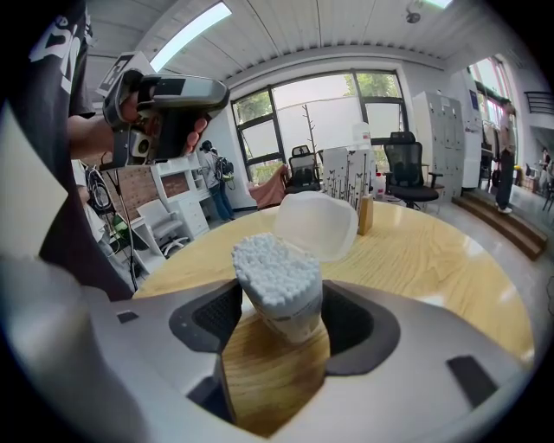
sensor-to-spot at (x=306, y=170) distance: 2.27 meters
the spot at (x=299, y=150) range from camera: 2.24 meters
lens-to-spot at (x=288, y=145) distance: 2.52 meters
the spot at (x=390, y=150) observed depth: 1.27 meters
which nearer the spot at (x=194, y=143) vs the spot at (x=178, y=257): the spot at (x=194, y=143)
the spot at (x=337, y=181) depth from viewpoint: 0.22 meters
